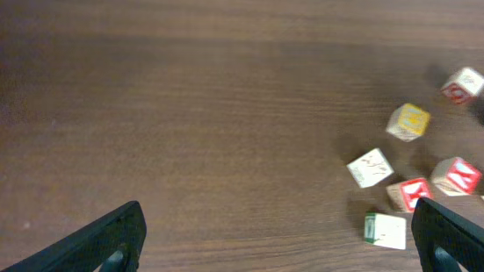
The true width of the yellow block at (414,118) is 3 cm.
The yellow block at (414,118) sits 33 cm from the camera.
